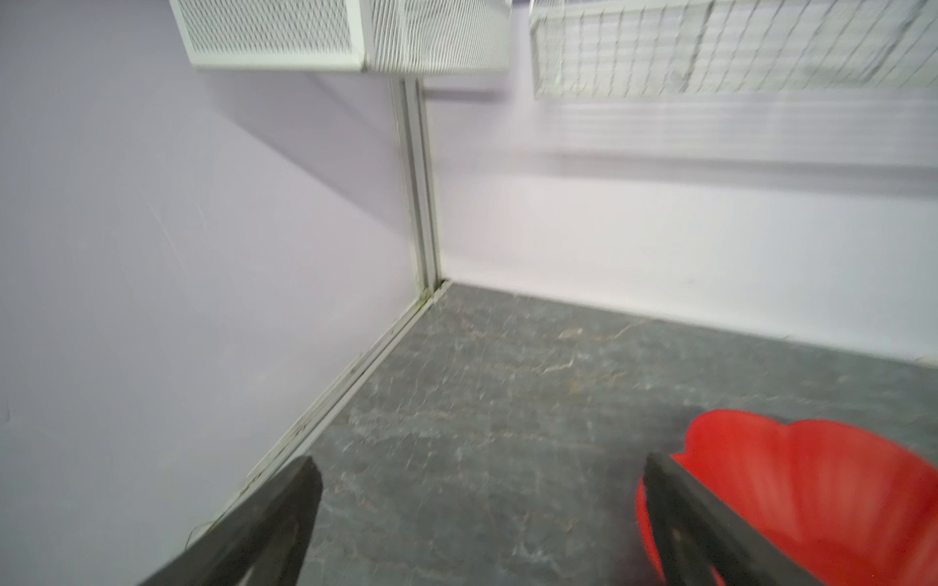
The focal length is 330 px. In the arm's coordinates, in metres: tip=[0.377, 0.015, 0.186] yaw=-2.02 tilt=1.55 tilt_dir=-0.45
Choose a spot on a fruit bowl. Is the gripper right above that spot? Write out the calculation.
Fruit bowl: pixel (812, 482)
Where the gripper would land: below the image
Offset right in the image ≈ 0.245 m
Offset up in the image ≈ 0.087 m
Image right, in the arm's axes = (cos(yaw), sin(yaw)) = (cos(-2.02), sin(-2.02)) = (-0.434, -0.901)
Image up, in the arm's axes = (-sin(yaw), cos(yaw)) = (0.901, -0.434)
Move = offset right × image right + offset up × image up = 0.245 × (-0.434, -0.901) + 0.087 × (0.901, -0.434) = (-0.028, -0.259) m
Target = tip + move = (0.377, 0.015) + (-0.028, -0.259) = (0.349, -0.244) m
Distance to move = √((-0.028)² + (-0.259)²) = 0.261 m
Lined up (within 0.02 m)? 0.261 ≥ 0.02, so no
